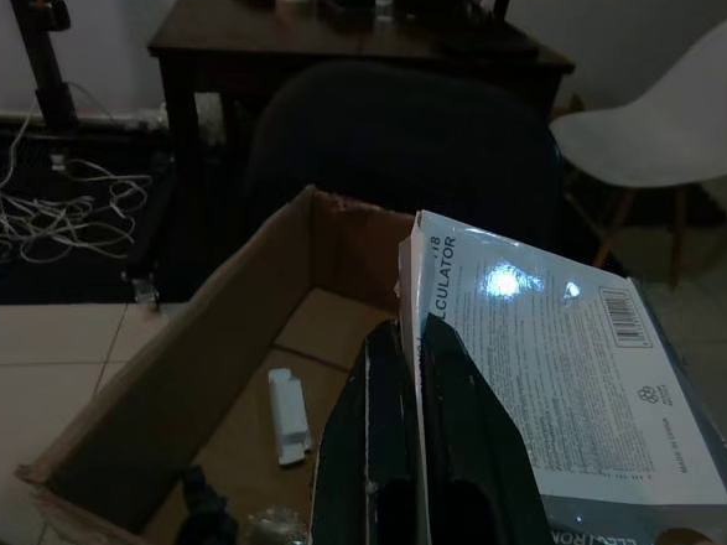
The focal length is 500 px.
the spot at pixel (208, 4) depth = 93.1 centimeters
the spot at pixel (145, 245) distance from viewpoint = 119.2 centimeters
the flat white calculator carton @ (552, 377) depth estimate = 12.6 centimeters
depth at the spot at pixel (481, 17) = 100.1 centimeters
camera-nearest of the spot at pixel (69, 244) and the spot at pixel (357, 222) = The spot at pixel (357, 222)
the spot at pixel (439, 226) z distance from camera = 13.0 centimeters
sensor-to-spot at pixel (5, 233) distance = 133.4 centimeters
